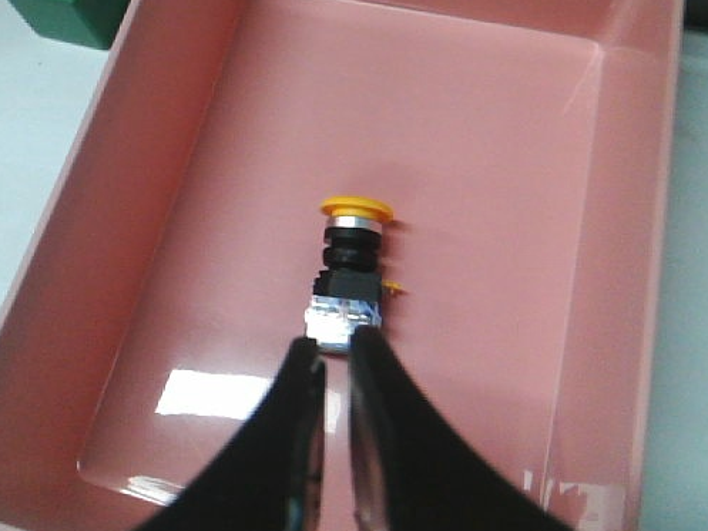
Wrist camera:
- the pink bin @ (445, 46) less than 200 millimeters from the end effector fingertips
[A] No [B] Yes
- [A]
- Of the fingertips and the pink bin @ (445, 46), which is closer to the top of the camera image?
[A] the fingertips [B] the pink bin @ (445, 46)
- [B]
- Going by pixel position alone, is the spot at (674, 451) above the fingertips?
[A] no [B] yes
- [A]
